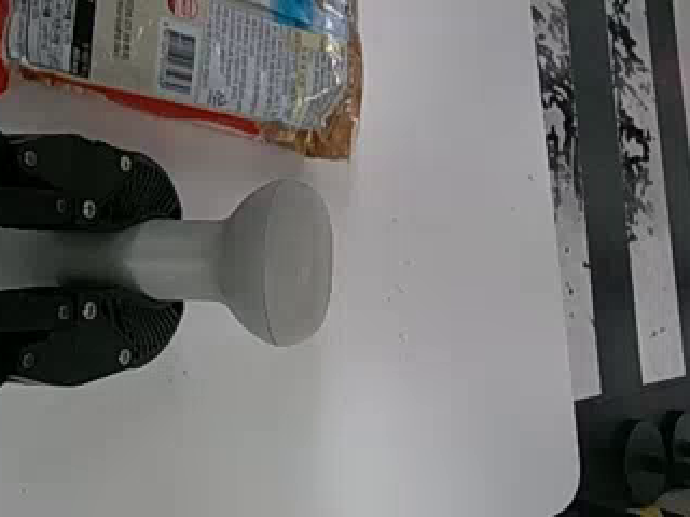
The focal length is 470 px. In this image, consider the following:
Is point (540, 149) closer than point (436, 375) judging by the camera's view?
No

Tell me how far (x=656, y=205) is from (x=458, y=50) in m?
2.30

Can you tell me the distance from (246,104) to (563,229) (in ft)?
5.92

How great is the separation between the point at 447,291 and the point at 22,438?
0.992ft

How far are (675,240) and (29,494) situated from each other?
9.132 ft

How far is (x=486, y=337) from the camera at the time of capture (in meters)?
0.41

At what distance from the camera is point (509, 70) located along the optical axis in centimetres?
47.5

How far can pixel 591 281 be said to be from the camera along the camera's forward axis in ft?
6.21

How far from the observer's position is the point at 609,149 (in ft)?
6.83

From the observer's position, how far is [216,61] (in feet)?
0.82

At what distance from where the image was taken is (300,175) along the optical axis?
0.33m

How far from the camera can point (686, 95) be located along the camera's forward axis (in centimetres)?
261.3

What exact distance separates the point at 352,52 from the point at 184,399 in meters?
0.24

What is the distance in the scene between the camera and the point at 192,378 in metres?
0.27

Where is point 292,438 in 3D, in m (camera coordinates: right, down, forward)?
(-0.034, 0.117, 0.302)

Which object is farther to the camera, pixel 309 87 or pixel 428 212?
pixel 428 212

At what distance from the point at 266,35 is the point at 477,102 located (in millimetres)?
245

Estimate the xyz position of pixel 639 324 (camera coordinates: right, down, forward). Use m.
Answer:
(1.279, 0.286, 2.070)

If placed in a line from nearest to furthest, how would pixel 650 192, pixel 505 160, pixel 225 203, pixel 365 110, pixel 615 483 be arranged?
1. pixel 225 203
2. pixel 365 110
3. pixel 505 160
4. pixel 615 483
5. pixel 650 192

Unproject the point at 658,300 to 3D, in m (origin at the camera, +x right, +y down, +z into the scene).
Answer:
(1.436, 0.193, 2.183)

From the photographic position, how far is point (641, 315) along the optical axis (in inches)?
82.17

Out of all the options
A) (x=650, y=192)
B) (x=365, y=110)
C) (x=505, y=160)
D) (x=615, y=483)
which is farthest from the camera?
(x=650, y=192)

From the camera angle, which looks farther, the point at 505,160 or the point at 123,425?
the point at 505,160
